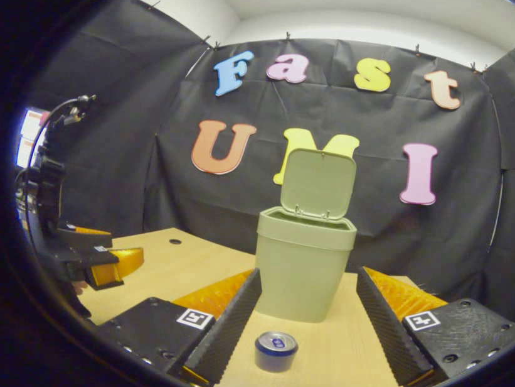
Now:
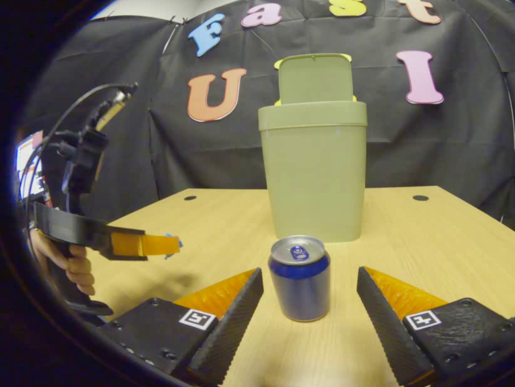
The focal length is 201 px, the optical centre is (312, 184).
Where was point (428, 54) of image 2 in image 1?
[434, 149]
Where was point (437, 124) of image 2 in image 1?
[422, 223]
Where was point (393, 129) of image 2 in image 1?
[379, 225]
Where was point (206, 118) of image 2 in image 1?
[207, 169]
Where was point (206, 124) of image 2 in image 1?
[205, 174]
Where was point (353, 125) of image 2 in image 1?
[339, 251]
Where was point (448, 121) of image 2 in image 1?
[433, 221]
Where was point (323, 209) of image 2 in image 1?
[295, 306]
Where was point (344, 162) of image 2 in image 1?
[322, 277]
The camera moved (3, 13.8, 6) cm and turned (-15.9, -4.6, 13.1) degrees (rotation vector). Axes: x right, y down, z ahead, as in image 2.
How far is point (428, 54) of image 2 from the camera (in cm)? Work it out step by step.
In image 1: (434, 149)
Lens distortion: too large to triangulate
Depth by eye ≈ 57.7 cm
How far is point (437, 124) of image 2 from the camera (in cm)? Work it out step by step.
In image 1: (422, 223)
Lens distortion: too large to triangulate
Depth by eye ≈ 66.7 cm
